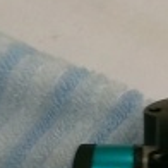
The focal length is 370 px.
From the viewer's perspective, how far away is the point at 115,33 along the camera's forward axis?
195mm

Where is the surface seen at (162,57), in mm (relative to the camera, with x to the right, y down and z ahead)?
(39, -13, 183)

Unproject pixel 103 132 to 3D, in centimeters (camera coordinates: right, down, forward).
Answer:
(0.7, 1.6, 11.8)

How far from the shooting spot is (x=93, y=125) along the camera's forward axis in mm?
120

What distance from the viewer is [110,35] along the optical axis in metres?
0.195

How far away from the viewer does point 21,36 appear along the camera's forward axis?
199mm

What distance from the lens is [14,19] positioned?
0.207 metres

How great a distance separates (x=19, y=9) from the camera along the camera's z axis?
0.212 metres

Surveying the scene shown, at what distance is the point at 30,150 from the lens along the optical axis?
0.121 metres

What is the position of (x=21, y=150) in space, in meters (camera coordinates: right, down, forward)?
(-0.019, 0.021, 0.121)

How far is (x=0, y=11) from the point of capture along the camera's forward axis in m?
0.212

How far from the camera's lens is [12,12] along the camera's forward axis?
210mm
